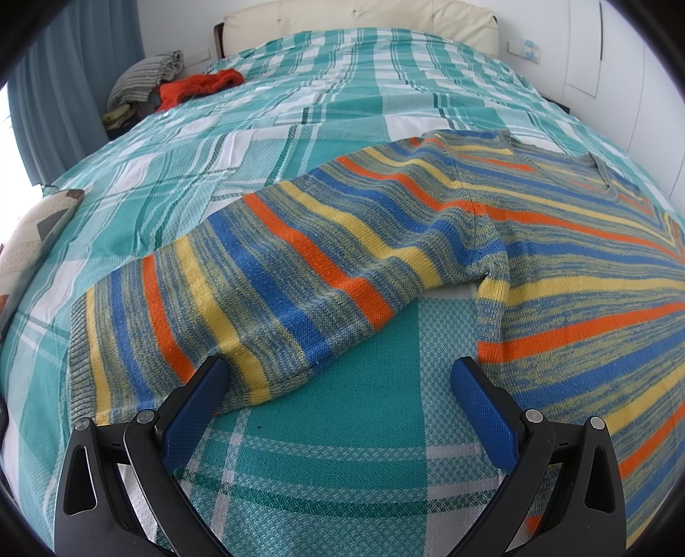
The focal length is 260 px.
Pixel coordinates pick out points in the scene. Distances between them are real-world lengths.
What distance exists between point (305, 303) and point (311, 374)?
29 mm

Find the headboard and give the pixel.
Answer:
[359, 16]

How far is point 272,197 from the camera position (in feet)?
0.521

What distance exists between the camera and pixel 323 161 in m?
0.193

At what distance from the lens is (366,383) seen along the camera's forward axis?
92 mm

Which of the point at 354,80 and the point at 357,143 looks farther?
the point at 354,80

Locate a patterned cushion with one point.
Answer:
(30, 239)

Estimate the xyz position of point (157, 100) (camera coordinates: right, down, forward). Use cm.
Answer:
(-126.3, -128.0, 117.4)

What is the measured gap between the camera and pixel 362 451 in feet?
0.248

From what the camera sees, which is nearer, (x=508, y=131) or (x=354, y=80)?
(x=508, y=131)

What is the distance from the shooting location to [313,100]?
334mm

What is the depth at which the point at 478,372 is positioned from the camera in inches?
3.17

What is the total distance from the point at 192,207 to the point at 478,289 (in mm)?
191

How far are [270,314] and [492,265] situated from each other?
0.103m

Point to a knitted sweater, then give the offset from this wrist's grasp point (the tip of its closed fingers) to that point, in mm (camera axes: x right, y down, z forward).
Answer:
[428,223], offset (49, -68, 4)

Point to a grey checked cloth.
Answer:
(145, 72)

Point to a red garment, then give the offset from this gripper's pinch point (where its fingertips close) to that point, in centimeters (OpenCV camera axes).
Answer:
(197, 86), offset (-58.7, -86.2, 62.2)

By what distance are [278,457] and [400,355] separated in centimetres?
5.9

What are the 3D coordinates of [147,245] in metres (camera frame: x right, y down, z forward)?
(-0.134, -0.028, 0.150)

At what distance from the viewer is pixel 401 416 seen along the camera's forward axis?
0.272 ft

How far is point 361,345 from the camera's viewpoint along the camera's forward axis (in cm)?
10.2

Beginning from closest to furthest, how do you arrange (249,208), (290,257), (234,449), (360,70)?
(234,449)
(290,257)
(249,208)
(360,70)

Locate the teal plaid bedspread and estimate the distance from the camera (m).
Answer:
[342,428], 0.081 m
